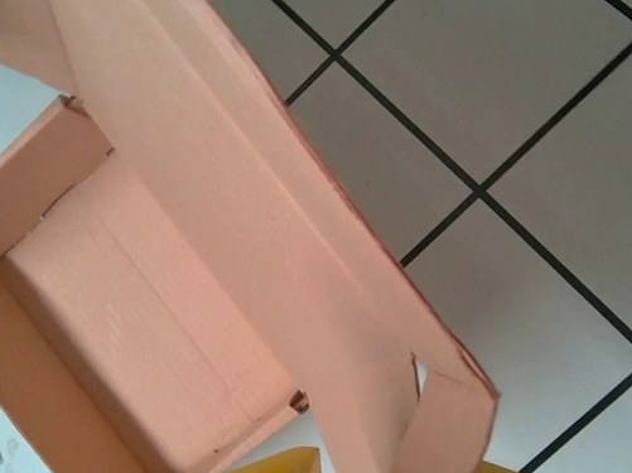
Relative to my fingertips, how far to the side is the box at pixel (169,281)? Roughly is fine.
Left by 9 centimetres.

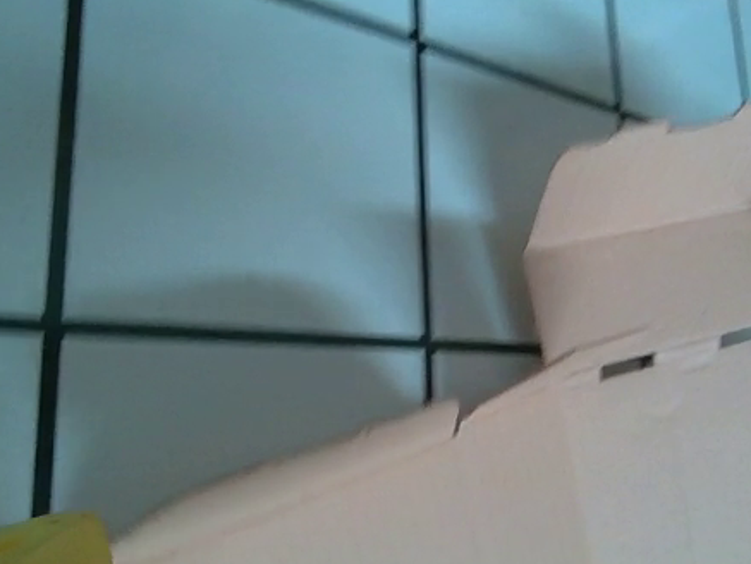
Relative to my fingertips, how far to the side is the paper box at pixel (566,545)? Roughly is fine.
Right by 4 centimetres.

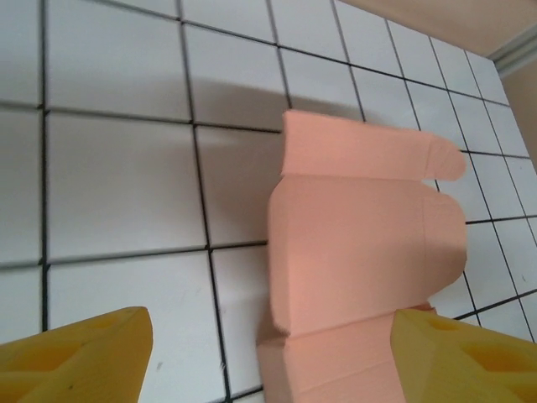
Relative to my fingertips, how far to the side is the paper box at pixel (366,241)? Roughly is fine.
Right by 7 centimetres.

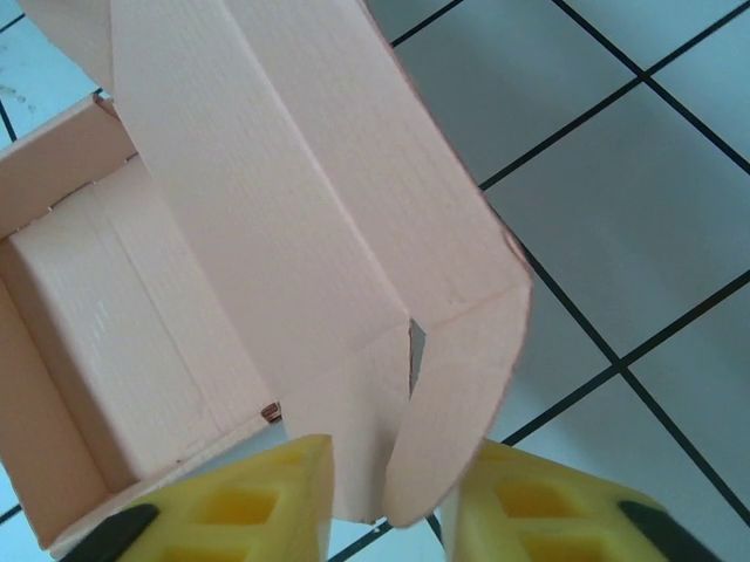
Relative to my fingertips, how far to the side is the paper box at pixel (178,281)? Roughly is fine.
Left by 10 centimetres.

